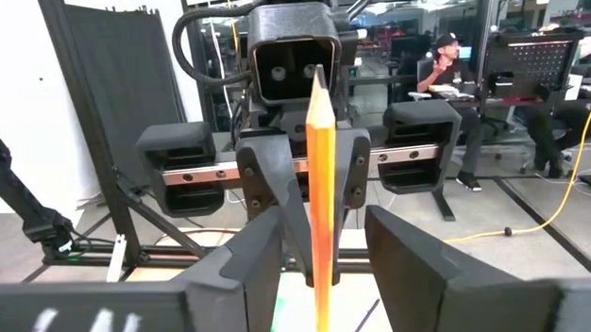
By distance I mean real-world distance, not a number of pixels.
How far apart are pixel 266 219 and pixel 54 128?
3.520 meters

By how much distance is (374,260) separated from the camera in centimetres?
9.5

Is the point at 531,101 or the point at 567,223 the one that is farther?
the point at 567,223

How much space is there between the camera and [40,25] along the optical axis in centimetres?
264.1

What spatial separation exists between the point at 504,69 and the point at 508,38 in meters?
0.189

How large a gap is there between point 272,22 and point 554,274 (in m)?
2.411

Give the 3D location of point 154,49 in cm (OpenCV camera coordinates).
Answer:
(-150.4, -124.4, 326.0)

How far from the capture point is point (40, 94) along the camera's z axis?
267.8cm

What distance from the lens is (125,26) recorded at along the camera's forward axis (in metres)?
3.034

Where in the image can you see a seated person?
(446,71)

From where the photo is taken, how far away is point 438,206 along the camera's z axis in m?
2.663

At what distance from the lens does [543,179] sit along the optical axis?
9.728 ft

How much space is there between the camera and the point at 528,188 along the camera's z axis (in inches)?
111.56

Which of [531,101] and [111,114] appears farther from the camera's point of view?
[111,114]

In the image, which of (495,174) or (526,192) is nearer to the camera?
(526,192)

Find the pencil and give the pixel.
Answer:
[319,185]

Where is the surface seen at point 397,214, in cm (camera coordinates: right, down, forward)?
(87.5, 41.4, 259.7)

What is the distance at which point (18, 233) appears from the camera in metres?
2.801

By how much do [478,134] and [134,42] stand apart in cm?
353.8
